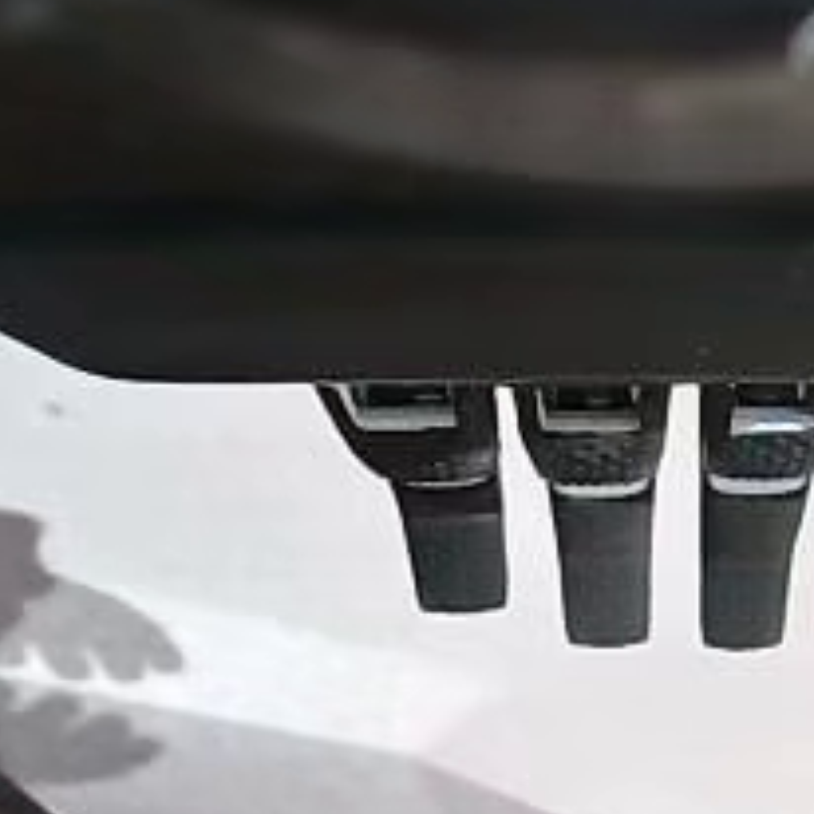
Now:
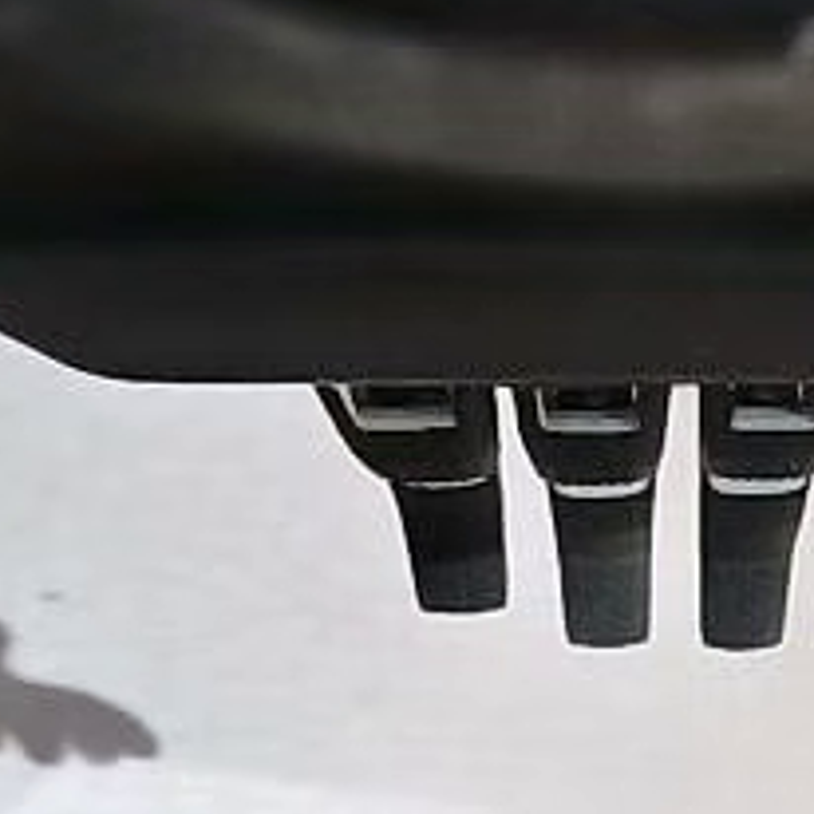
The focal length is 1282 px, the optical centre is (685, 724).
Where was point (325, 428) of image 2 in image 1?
hidden
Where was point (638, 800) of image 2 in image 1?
[645, 684]
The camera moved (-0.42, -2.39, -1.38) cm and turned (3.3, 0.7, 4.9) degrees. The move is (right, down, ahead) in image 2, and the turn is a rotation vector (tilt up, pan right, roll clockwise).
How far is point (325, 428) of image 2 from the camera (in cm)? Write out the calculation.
Same point in image 1: hidden, so can't triangulate
Estimated depth ≈ 68.0 cm
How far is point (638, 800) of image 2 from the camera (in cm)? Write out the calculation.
Same point in image 1: (645, 684)
Lens distortion: small
Without the rotation = (645, 684) rotated by (-3.3, -0.7, -4.9) degrees = (629, 762)
Shift in y = 762 - 800 = -38 px
Pixels from centre = 762 - 724 = 38 px
Depth = (focal length · move down - pixels from centre · move ahead) / shift = (1282 · (-2.39) - 38 · (-1.38)) / (-38) = (-3063.98 - (-52.44)) / (-38) = -3011.54 / (-38) = 79.3 cm
